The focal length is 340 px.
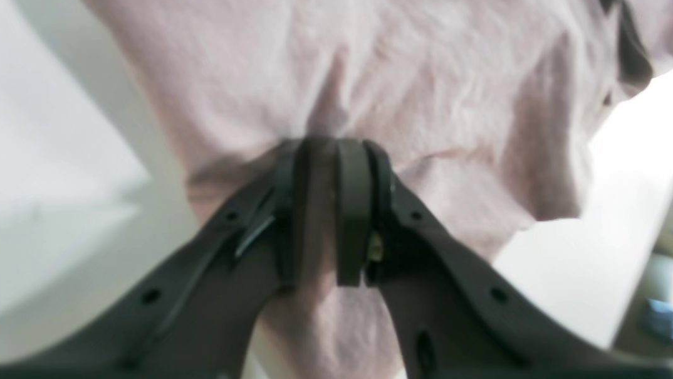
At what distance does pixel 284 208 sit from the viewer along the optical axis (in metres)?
0.09

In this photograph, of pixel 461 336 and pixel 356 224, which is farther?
pixel 356 224

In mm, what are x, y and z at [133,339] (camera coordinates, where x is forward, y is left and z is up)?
(51, 30, -23)

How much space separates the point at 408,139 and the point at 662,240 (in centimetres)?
166.1

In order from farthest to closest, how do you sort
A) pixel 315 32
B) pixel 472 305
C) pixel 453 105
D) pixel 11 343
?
pixel 453 105 > pixel 315 32 > pixel 11 343 > pixel 472 305

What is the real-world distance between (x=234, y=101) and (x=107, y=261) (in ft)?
0.20

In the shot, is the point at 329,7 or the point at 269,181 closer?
the point at 269,181

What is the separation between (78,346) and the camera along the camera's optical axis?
50 millimetres

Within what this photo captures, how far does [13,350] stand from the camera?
0.09m

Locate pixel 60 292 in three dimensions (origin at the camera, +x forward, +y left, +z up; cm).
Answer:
(9.3, 7.7, -2.9)

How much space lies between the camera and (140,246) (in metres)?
0.10

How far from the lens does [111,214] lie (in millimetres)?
99

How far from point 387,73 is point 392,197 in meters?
0.07

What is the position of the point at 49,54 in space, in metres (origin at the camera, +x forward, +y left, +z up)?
(0.091, 0.079, 0.037)

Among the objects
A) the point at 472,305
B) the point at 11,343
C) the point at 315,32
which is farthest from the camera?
the point at 315,32

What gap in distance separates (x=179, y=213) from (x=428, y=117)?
10.4cm

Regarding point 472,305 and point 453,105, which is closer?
point 472,305

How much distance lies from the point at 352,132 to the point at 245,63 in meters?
0.04

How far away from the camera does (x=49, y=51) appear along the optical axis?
90mm

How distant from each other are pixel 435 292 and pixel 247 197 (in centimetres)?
5.1

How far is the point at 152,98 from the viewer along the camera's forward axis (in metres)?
0.10

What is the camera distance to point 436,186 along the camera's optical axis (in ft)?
0.49

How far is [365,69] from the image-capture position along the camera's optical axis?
0.430ft
